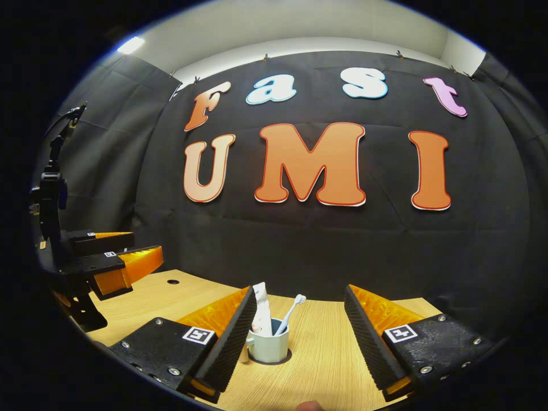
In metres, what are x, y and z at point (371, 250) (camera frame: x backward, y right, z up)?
(-0.470, 0.287, -0.151)

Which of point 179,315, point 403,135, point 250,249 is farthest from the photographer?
point 250,249

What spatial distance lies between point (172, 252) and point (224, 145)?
0.613 m

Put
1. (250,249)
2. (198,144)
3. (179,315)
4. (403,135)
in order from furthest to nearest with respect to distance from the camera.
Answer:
(198,144) > (250,249) > (403,135) > (179,315)

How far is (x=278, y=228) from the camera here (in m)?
0.583

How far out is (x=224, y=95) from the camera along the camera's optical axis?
726 mm

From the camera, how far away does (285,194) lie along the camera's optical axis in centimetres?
57.0

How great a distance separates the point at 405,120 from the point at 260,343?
77.5 cm

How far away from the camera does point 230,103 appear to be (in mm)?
703

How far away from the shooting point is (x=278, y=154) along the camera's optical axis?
58.0 centimetres

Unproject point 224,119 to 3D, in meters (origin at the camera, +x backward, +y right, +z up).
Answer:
(-0.703, -0.233, 0.431)

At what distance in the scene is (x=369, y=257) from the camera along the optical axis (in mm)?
473

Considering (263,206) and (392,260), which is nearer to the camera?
(392,260)

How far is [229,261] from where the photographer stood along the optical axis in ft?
2.168

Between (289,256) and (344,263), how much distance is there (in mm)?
178

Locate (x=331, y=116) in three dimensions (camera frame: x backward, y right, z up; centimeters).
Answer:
(-52.2, 18.3, 34.1)

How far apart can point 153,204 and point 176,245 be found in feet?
0.907

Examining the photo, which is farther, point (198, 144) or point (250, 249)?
point (198, 144)

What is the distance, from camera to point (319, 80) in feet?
1.804

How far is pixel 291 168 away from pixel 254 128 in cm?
25.0

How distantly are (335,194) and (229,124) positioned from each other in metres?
0.548

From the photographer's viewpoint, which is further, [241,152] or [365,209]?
[241,152]

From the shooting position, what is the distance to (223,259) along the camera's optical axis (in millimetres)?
671
